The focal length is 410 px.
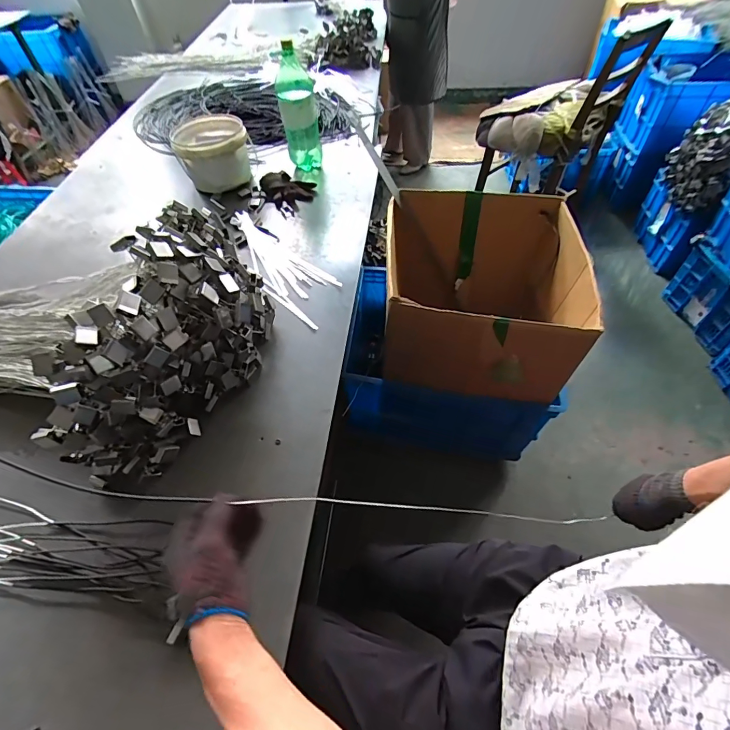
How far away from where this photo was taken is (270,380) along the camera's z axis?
2.675 ft

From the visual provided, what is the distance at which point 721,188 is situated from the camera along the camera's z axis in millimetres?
1779

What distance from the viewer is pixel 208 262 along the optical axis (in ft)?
2.21

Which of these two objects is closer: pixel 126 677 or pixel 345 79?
pixel 126 677

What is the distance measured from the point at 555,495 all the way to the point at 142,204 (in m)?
1.69

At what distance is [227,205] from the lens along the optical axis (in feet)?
4.21

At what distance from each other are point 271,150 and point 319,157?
8.40 inches

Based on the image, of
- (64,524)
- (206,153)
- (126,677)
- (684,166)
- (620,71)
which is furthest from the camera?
(684,166)

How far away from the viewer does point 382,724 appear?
488 mm

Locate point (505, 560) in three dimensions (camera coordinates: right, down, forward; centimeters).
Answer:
(20.1, 28.0, 58.3)

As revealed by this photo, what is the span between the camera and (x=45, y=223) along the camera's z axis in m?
1.25

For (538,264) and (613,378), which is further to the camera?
(613,378)

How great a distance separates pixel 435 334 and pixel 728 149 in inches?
73.37

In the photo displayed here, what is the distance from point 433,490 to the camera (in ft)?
4.59

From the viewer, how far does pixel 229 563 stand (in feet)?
1.40

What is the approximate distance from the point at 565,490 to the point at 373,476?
68.7 centimetres

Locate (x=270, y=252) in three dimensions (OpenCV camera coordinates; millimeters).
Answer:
(-246, -293, 1063)

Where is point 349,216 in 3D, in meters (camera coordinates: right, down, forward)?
(-0.046, -0.430, 1.181)

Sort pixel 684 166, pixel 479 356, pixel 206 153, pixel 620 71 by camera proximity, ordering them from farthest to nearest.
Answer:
pixel 684 166 > pixel 620 71 > pixel 206 153 > pixel 479 356

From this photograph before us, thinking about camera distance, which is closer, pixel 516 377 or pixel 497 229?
pixel 516 377

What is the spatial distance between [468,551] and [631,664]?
1.318 ft

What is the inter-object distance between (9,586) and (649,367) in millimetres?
2226

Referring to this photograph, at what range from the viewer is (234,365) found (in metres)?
0.76
